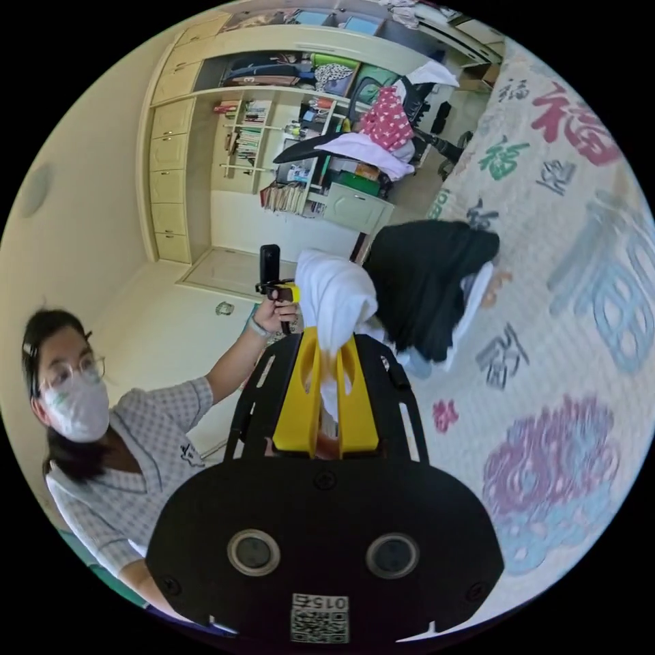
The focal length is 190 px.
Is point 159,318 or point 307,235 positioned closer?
point 159,318

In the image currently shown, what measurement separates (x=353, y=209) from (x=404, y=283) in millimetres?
1626

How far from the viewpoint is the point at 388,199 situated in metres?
1.531

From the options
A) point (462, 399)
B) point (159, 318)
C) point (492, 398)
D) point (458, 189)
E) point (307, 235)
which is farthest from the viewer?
point (307, 235)

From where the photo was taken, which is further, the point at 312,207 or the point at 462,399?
the point at 312,207

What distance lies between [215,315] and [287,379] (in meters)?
1.831

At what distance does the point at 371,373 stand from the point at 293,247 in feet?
7.973

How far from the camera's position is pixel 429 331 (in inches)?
7.78

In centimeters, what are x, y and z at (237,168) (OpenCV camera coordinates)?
(-97.2, -172.6, 145.4)

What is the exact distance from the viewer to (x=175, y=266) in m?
1.834

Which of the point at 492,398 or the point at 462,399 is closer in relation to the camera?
the point at 492,398

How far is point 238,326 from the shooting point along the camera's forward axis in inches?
62.67

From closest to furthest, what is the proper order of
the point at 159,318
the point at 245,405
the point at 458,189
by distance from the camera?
the point at 245,405 → the point at 458,189 → the point at 159,318

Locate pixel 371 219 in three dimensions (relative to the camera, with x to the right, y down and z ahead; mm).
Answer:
(388, -1008, 1528)

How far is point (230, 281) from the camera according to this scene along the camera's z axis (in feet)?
6.188

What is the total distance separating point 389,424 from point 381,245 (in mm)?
288

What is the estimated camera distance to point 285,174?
4.747 ft

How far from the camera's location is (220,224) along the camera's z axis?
78.10 inches

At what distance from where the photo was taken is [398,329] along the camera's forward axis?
0.227 m

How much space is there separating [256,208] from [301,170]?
2.492 feet

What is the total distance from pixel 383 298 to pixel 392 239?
0.299 ft

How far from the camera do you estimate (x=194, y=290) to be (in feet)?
5.569

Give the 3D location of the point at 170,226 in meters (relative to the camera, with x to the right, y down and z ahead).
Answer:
(-1.734, -1.156, 1.481)
